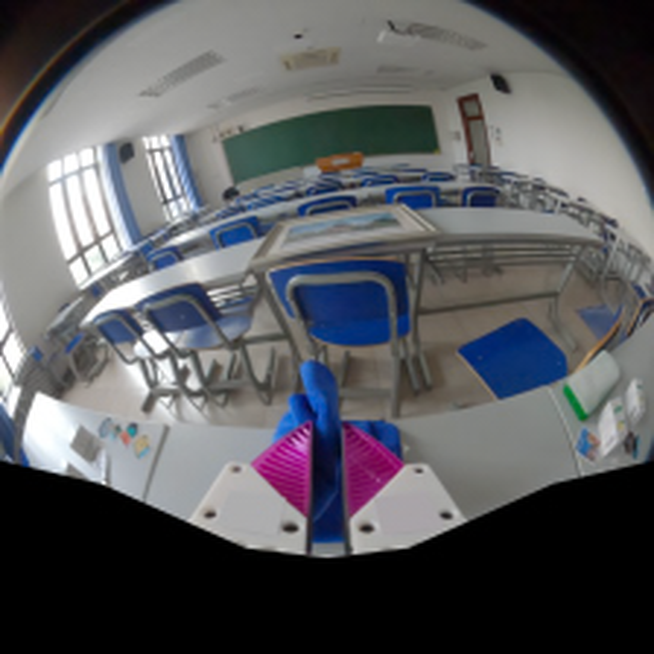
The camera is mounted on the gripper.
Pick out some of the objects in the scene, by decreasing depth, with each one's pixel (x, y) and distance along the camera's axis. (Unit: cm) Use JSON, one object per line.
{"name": "green chalkboard", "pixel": [372, 129], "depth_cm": 491.3}
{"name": "blue curtain", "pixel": [179, 150], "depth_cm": 467.6}
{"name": "blue chair", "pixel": [319, 188], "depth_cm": 223.2}
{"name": "blue chair", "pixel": [246, 229], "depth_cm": 166.1}
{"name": "blue chair", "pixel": [416, 197], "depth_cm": 145.7}
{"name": "blue chair", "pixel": [334, 202], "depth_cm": 144.6}
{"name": "blue chair", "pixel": [474, 197], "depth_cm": 139.4}
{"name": "blue chair", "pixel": [118, 328], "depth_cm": 91.8}
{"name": "blue chair", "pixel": [185, 316], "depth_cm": 88.5}
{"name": "framed picture", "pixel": [386, 223], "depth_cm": 88.5}
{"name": "blue chair", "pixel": [334, 302], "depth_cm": 73.2}
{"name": "blue chair", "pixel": [512, 360], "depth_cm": 69.2}

